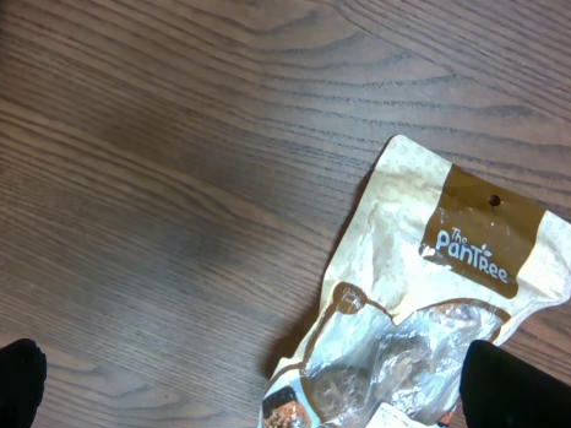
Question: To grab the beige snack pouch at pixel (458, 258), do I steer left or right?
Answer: right

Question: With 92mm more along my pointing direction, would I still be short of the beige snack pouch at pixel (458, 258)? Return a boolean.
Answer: True

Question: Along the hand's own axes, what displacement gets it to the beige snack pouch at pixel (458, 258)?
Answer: Right by 130mm; down by 55mm; forward by 139mm

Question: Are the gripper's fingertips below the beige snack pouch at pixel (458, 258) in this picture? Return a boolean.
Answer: True

